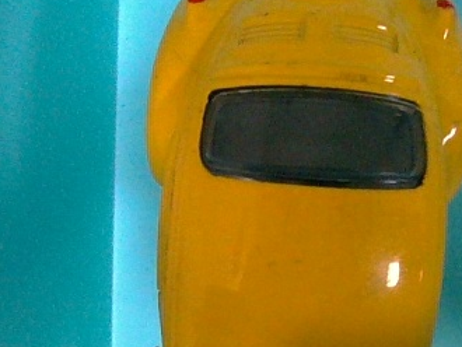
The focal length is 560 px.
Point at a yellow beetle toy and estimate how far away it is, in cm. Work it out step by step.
Pixel: (303, 297)
Endpoints: (160, 222), (444, 248)
Size in the image = √((444 - 160)² + (248 - 222)²) = 285 px
True size ≈ 3.6 cm
Depth = focal length × true size / size in the image = 560 × 3.6 / 285 = 7.1 cm
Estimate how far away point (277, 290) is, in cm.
6.8
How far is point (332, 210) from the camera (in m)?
0.067
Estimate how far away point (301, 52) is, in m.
0.071
